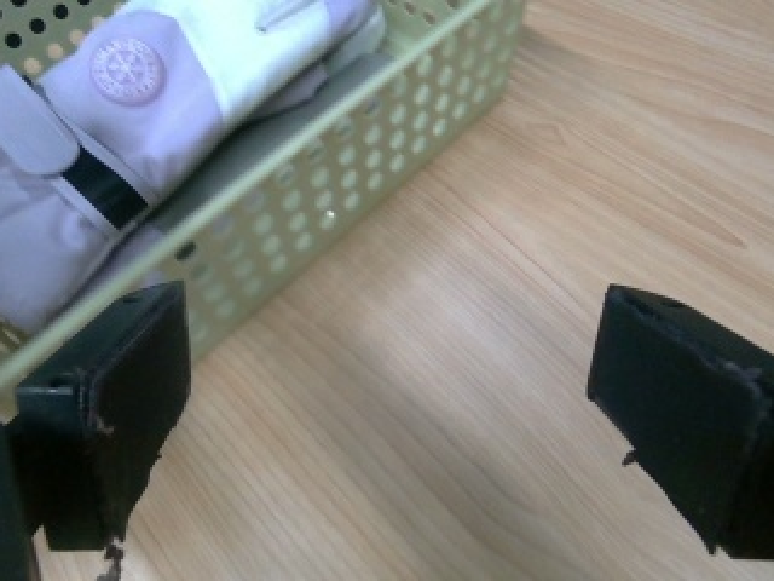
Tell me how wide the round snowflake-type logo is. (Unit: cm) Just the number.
3.0
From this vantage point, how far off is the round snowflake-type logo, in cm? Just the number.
22.8
